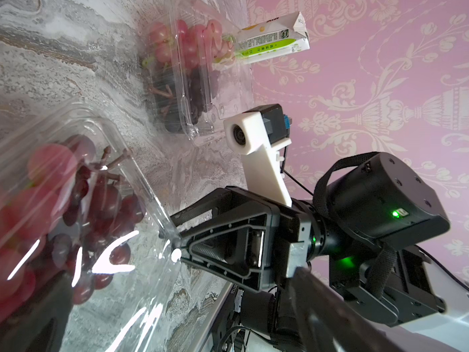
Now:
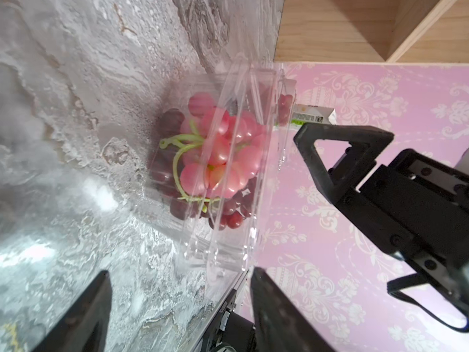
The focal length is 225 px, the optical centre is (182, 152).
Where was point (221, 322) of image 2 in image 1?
[235, 303]
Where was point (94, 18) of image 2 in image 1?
out of view
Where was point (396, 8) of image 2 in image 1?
out of view
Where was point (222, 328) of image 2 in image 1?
[237, 309]
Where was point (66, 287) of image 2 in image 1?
out of view
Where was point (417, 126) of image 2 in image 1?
out of view
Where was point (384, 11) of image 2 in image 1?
out of view
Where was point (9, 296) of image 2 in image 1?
out of view
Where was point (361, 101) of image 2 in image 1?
out of view
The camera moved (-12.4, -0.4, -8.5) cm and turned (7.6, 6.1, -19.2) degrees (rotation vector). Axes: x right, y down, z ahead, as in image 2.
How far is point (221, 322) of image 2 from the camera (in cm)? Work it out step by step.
In image 1: (235, 303)
Lens distortion: small, but non-square pixels can throw off triangulation
Depth ≈ 47.0 cm
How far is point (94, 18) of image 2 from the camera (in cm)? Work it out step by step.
In image 1: out of view, so can't triangulate
Depth ≈ 11.1 cm
